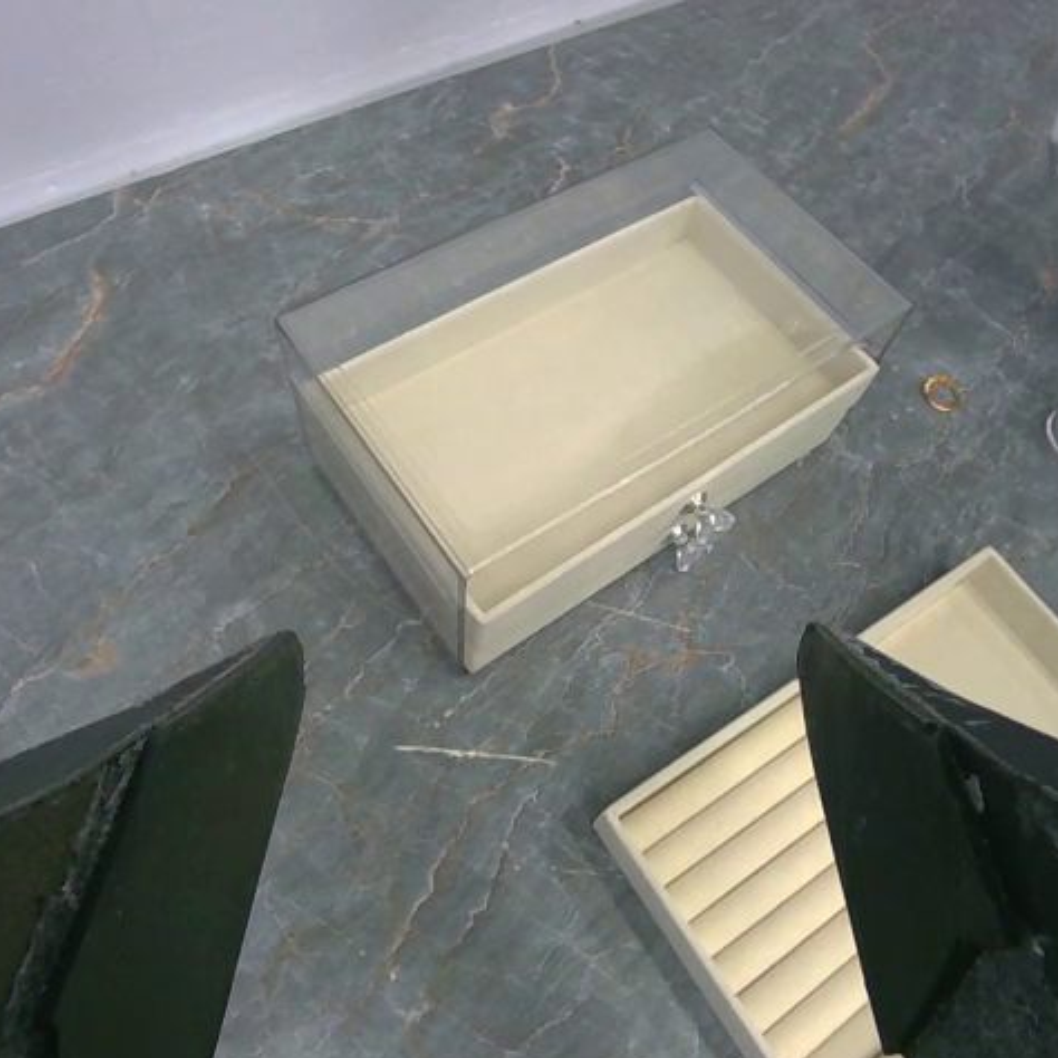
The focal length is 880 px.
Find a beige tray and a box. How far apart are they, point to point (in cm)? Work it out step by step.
Beige tray: at (719, 847), depth: about 35.1 cm
Box: at (541, 402), depth: about 40.8 cm
Offset across the image: about 20.1 cm
Depth offset = 40.8 - 35.1 = 5.7 cm
Straight-line distance = sqrt(offset across the image^2 + depth offset^2) = sqrt(20.1^2 + 5.7^2) = 20.9 cm
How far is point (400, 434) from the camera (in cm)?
39.2
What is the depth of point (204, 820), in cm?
10.8
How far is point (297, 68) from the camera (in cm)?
54.2
